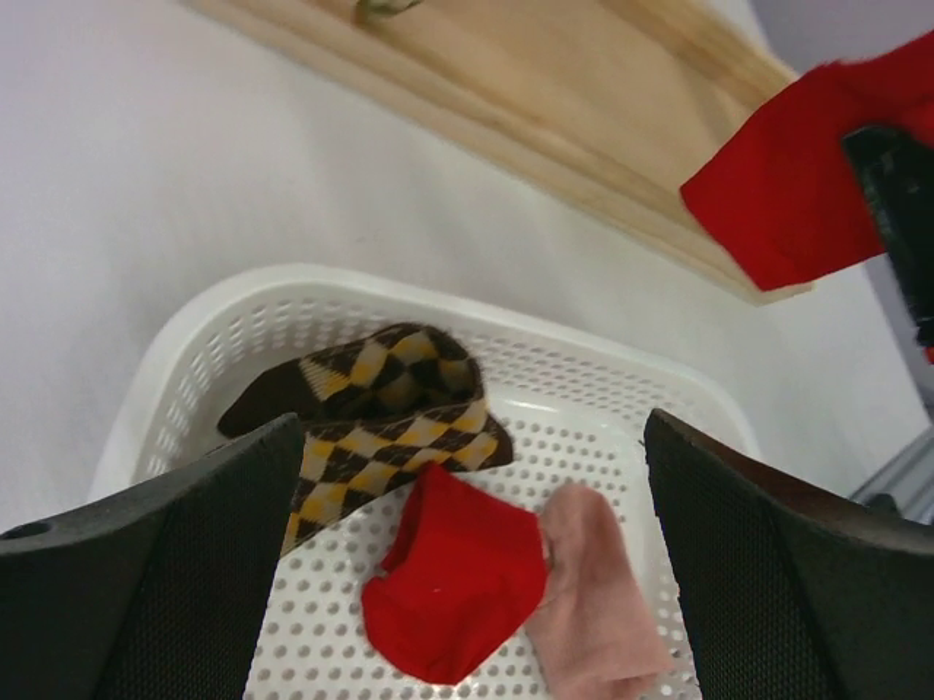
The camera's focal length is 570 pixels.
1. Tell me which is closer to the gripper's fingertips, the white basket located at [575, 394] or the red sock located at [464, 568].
red sock
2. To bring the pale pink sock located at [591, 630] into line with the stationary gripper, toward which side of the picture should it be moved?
left
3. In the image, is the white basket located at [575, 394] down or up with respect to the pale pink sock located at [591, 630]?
up
